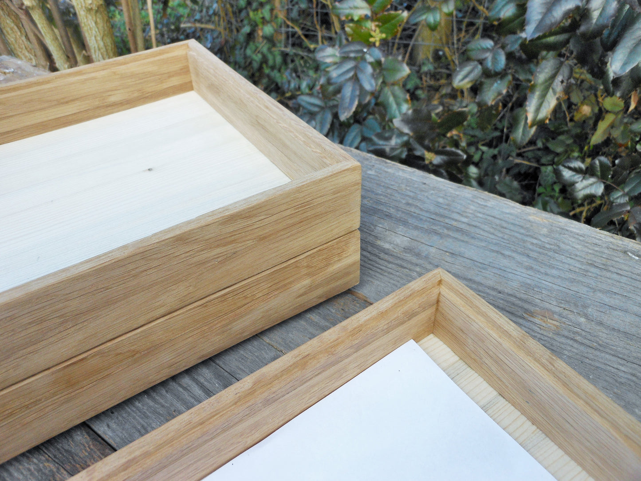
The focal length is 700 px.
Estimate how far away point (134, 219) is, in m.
0.630
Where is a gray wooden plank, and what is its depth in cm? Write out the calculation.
Position in the image: (159, 404)
Edges: (99, 433), (226, 372)
Span in pixels = sqrt((226 - 99)**2 + (433 - 372)**2) = 141 px
Physical span ~ 11.9 cm
Distance from the camera = focal length * physical span / span in pixels = 700 * 11.9 / 141 = 59.1 cm
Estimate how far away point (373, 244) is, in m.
0.726
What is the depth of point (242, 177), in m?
0.676
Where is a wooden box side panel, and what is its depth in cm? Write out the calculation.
Position in the image: (261, 117)
Edges: (188, 56), (326, 166)
Span in pixels = sqrt((326 - 188)**2 + (166 - 56)**2) = 176 px
Physical span ~ 17.5 cm
Distance from the camera = focal length * physical span / span in pixels = 700 * 17.5 / 176 = 69.6 cm
